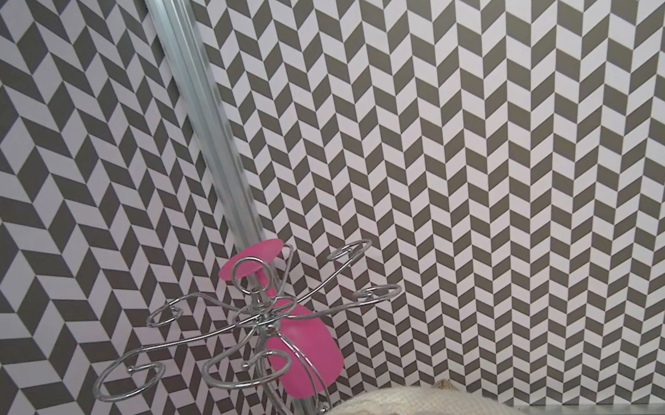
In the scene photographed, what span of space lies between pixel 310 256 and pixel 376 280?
0.098 m

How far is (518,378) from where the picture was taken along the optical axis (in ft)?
1.727

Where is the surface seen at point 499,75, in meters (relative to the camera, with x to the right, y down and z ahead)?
(0.182, -0.130, 0.419)

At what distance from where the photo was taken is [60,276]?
32.1cm

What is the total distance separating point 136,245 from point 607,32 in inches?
19.85

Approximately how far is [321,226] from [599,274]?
14.32 inches

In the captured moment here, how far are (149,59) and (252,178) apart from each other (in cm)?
15.6

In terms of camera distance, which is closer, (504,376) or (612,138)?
(612,138)

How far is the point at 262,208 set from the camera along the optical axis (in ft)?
1.727

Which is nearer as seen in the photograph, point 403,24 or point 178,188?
point 403,24

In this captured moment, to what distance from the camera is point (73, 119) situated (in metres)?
0.358

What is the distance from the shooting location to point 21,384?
0.280 metres

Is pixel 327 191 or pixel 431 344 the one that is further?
pixel 431 344

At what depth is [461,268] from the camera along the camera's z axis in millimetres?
497

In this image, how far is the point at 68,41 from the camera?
368mm

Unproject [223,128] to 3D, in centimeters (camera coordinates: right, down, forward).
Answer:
(-12.5, -8.2, 48.7)

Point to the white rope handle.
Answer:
(384,409)

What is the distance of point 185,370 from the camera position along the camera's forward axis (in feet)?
1.377
